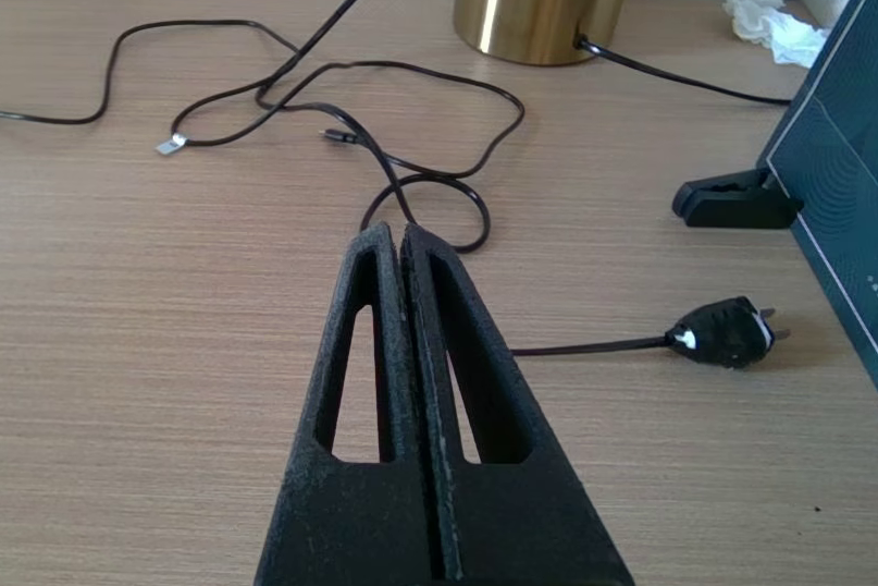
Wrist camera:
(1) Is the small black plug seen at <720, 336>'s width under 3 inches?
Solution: Yes.
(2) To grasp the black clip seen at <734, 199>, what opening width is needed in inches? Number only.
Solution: 1.3
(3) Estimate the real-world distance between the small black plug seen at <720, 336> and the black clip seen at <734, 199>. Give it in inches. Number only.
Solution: 4.1
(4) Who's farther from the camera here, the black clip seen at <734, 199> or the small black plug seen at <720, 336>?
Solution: black clip
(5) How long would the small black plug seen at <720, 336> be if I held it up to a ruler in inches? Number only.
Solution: 1.9
